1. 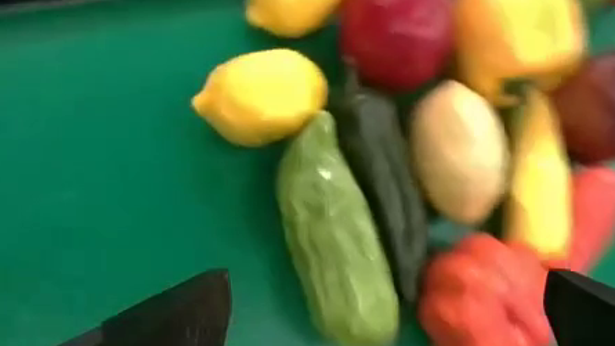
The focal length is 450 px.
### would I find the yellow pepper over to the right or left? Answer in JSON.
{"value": "right"}

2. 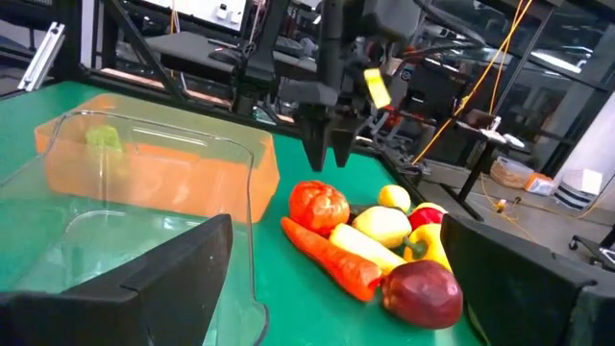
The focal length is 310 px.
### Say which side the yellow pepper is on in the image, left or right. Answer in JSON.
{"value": "right"}

